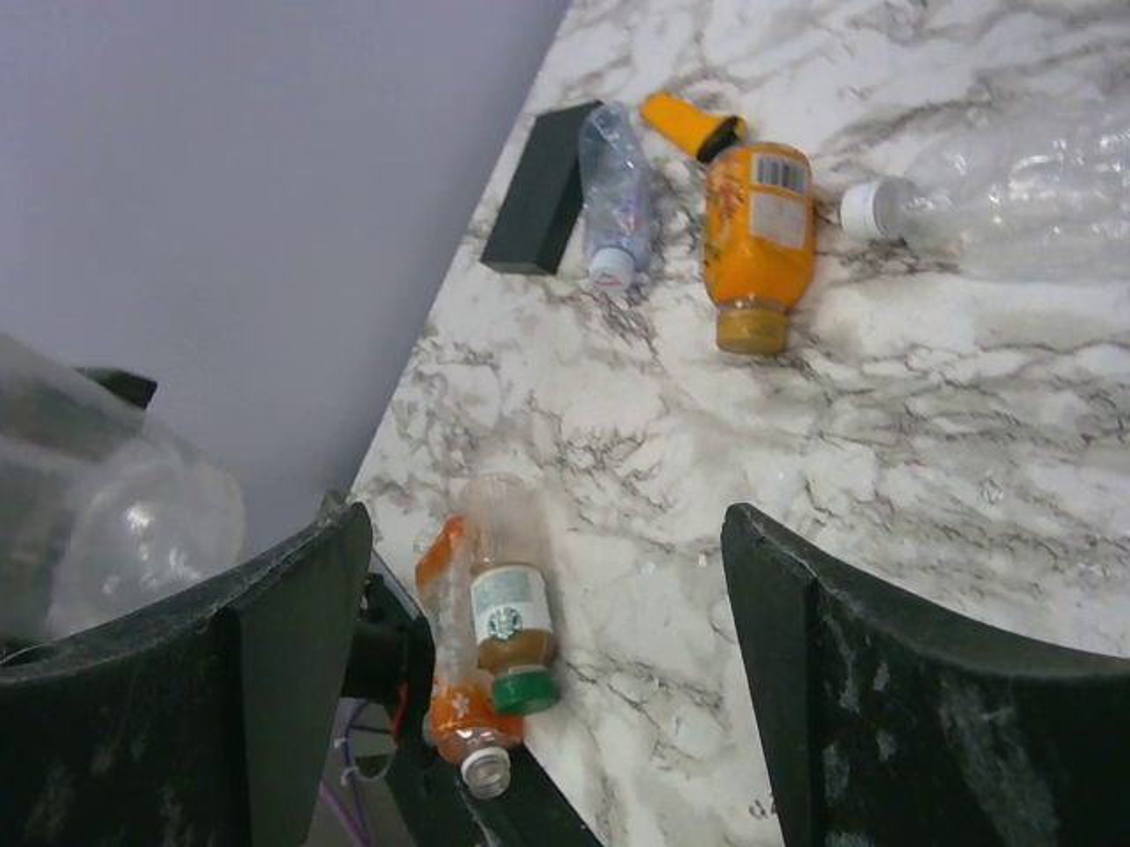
[request] Numbering them 1 and 2 from the left in this photo, which gets number 1, the orange bottle located at (x=760, y=251) or the orange-labelled bottle located at (x=472, y=736)?
[reply] the orange-labelled bottle
[request] If the image is covered over from the bottom upward, is the orange-labelled bottle located at (x=472, y=736) hidden before the orange bottle located at (x=760, y=251)?
[reply] yes
[request] If the arm adds an item to the right end of the row formed by the orange-labelled bottle located at (x=472, y=736) and the orange bottle located at (x=760, y=251), which one does it go next to, the orange-labelled bottle located at (x=472, y=736) or the orange bottle located at (x=760, y=251)?
[reply] the orange bottle
